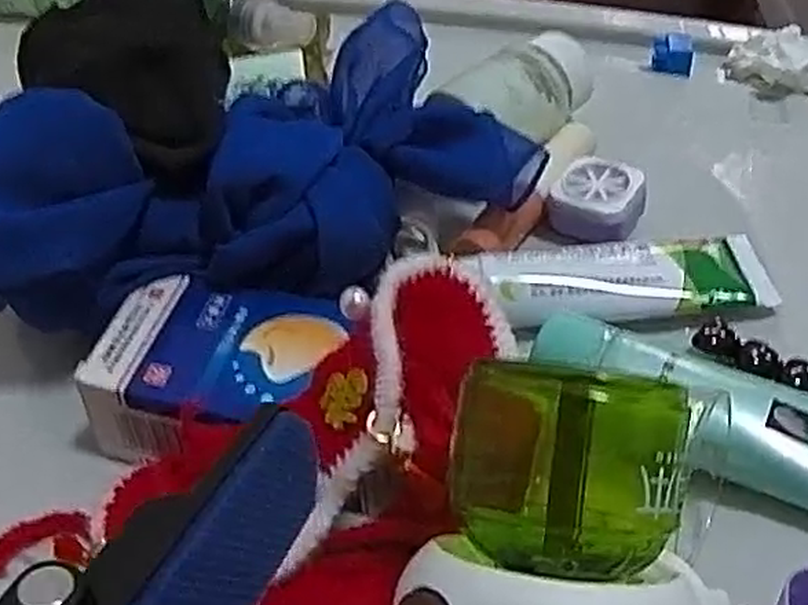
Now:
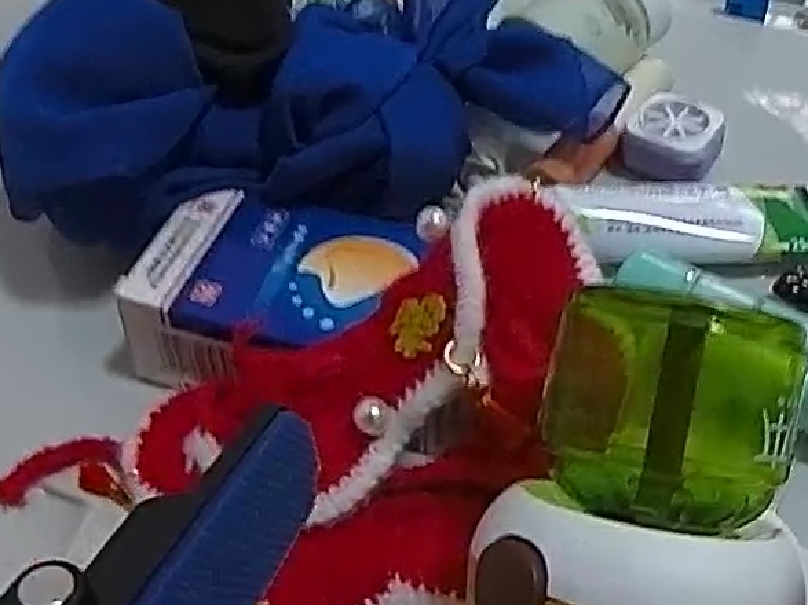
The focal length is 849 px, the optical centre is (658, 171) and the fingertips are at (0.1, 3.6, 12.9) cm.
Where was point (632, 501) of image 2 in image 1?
[533, 553]
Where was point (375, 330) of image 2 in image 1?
[307, 404]
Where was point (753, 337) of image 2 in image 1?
[638, 402]
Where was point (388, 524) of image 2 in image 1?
[329, 581]
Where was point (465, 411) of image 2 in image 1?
[393, 475]
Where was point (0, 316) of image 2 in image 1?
out of view
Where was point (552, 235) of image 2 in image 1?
[467, 307]
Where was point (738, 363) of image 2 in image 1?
[628, 425]
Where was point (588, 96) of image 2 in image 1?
[511, 166]
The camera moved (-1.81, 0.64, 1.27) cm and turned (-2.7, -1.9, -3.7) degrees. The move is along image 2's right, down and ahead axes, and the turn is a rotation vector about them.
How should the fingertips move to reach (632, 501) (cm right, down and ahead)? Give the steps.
Same point in image 1: (533, 553)
Lens distortion: too large to triangulate
Estimated depth ≈ 13.2 cm
Right of the camera ≈ -0.4 cm
Down from the camera ≈ 5.4 cm
From the fingertips = (right, down, depth) − fingertips = (-0.4, 5.4, 13.2) − (0.1, 3.6, 12.9) = (-0.5, 1.8, 0.3) cm
Between the fingers? maybe
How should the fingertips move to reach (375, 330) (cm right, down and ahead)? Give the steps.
Same point in image 1: (307, 404)
Lens distortion: too large to triangulate
Estimated depth ≈ 17.8 cm
Right of the camera ≈ -6.3 cm
Down from the camera ≈ 3.5 cm
From the fingertips = (right, down, depth) − fingertips = (-6.3, 3.5, 17.8) − (0.1, 3.6, 12.9) = (-6.4, -0.1, 4.9) cm
Between the fingers? no
